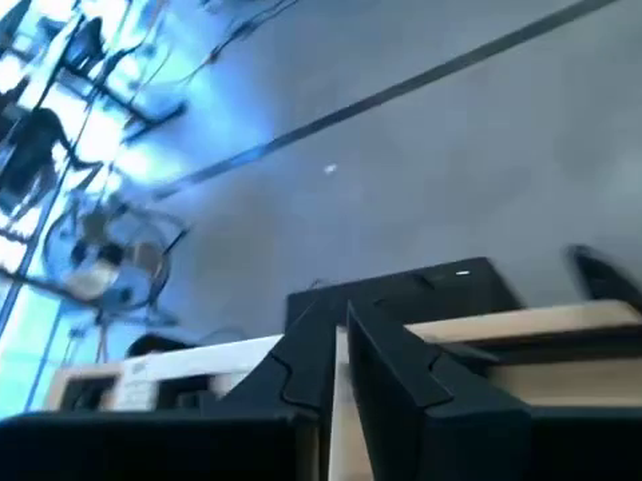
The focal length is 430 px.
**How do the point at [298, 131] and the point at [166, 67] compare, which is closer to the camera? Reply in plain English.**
Of the point at [298, 131] and the point at [166, 67], the one in front from the camera's view is the point at [298, 131].

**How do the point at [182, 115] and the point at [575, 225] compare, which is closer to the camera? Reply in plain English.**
Of the point at [182, 115] and the point at [575, 225], the one in front from the camera's view is the point at [575, 225].

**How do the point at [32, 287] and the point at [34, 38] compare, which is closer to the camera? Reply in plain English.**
Of the point at [32, 287] and the point at [34, 38], the one in front from the camera's view is the point at [32, 287].

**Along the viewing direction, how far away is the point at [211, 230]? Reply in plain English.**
Relative to the camera, the point at [211, 230] sits at a depth of 2.20 meters.

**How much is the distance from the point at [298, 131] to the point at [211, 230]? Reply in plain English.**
The Euclidean distance from the point at [298, 131] to the point at [211, 230] measures 0.66 meters.

